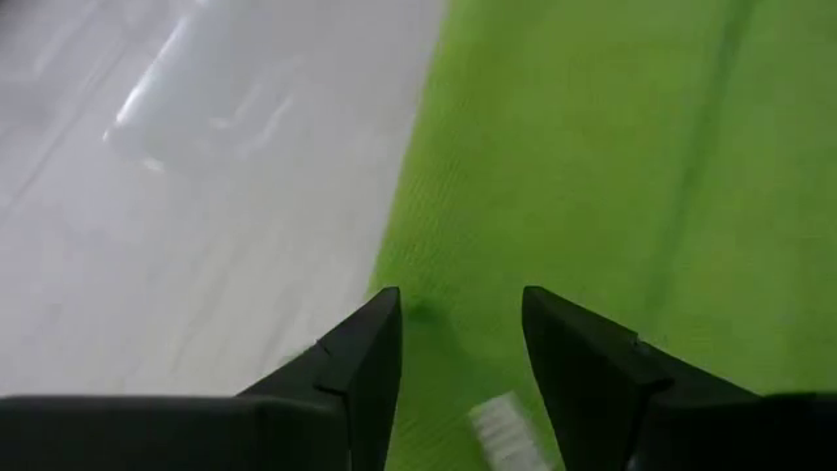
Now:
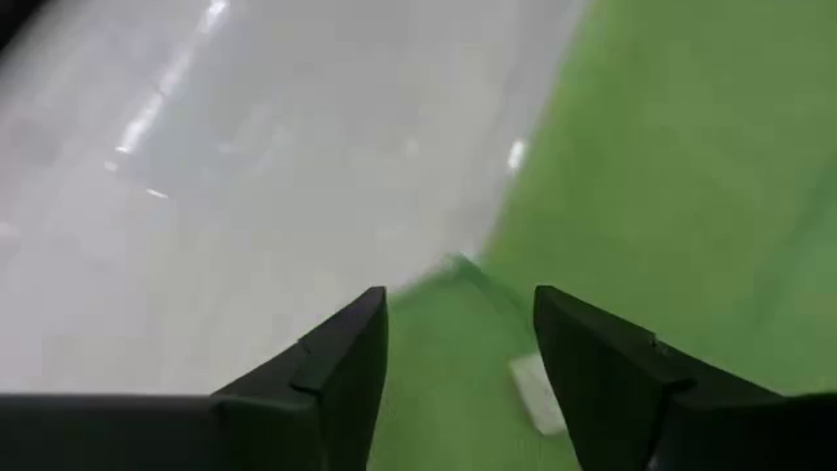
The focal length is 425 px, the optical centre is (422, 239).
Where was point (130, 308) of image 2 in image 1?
[127, 284]
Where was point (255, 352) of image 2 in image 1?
[257, 332]
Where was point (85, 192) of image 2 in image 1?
[80, 164]
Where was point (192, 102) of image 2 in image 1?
[192, 71]
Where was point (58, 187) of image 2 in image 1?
[52, 157]
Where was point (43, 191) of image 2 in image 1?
[36, 161]
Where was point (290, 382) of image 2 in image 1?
on the gripper
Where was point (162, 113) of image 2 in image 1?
[161, 82]
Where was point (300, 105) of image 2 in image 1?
[305, 77]
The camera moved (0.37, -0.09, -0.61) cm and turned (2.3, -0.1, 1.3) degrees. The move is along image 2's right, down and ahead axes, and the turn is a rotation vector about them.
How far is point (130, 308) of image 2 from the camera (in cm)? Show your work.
Same point in image 1: (127, 284)
Lens distortion: small
Without the rotation = (127, 284) rotated by (-2.3, 0.1, -1.3) degrees = (128, 308)
Parallax in x = 128 - 130 = -2 px, too small to triangulate
Estimated depth ≈ 17.0 cm
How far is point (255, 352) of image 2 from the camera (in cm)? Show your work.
Same point in image 1: (257, 332)
Lens distortion: small
Without the rotation = (257, 332) rotated by (-2.3, 0.1, -1.3) degrees = (259, 354)
Parallax in x = 259 - 255 = 4 px, too small to triangulate
Estimated depth ≈ 15.6 cm
